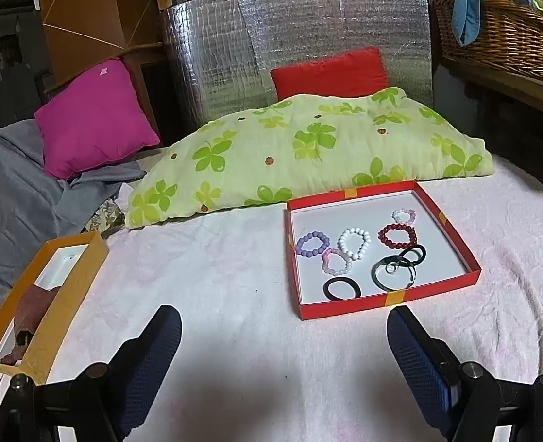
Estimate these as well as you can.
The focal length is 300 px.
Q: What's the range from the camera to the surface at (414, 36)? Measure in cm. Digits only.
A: 86.0
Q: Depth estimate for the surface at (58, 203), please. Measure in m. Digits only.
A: 0.669
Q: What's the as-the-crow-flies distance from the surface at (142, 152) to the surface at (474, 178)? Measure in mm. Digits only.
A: 974
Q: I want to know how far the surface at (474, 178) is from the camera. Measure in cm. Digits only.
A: 58.5
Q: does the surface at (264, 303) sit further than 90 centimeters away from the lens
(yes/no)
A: no
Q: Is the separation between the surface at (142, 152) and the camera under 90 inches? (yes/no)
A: yes
